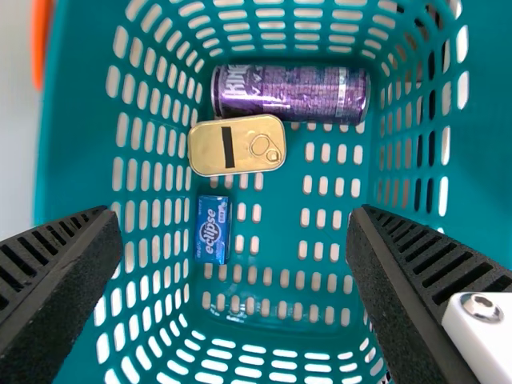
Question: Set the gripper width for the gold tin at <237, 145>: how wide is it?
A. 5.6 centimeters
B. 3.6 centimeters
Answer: A

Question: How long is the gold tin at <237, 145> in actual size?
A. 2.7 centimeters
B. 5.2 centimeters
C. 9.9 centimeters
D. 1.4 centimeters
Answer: C

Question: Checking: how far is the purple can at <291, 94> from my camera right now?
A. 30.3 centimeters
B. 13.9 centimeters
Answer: A

